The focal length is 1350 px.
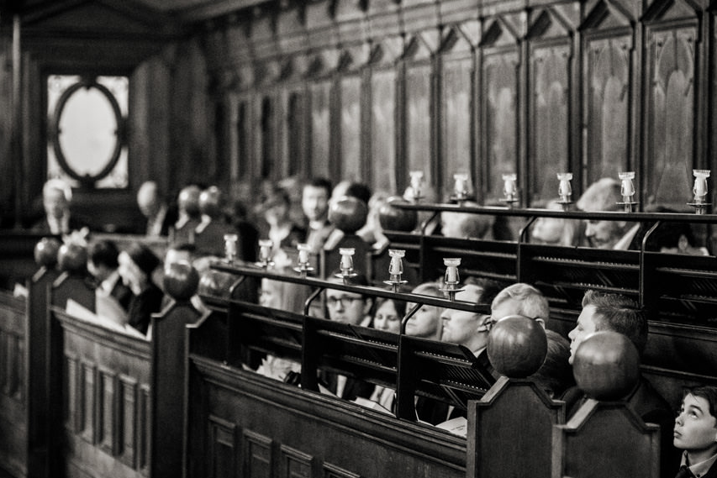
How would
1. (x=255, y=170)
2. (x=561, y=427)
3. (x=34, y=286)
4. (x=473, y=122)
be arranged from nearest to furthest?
1. (x=561, y=427)
2. (x=34, y=286)
3. (x=473, y=122)
4. (x=255, y=170)

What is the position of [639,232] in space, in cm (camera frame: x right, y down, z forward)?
(135, -3, 645)

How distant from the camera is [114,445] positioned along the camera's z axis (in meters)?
7.53

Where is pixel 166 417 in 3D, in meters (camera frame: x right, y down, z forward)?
(-0.95, 0.89, 6.71)

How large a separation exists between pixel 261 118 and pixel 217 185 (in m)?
1.55

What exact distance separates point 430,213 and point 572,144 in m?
1.17

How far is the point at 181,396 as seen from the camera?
670cm

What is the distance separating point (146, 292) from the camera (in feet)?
28.6

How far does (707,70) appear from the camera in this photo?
8.58 metres

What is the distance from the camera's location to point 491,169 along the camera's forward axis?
35.6 ft

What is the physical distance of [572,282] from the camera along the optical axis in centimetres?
610

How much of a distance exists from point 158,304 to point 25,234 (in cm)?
351

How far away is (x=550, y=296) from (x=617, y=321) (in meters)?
1.78

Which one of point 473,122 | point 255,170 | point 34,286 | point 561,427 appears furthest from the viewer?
point 255,170

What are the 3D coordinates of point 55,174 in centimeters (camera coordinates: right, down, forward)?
(-356, -76, 1600)

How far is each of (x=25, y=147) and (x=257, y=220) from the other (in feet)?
11.7

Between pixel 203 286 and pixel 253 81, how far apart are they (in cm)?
878

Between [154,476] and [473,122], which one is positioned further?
[473,122]

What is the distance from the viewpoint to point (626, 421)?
11.7 feet

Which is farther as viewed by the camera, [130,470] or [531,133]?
[531,133]

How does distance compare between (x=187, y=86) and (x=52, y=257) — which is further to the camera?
(x=187, y=86)

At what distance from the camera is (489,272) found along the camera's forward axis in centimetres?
697

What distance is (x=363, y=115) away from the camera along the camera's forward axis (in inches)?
504
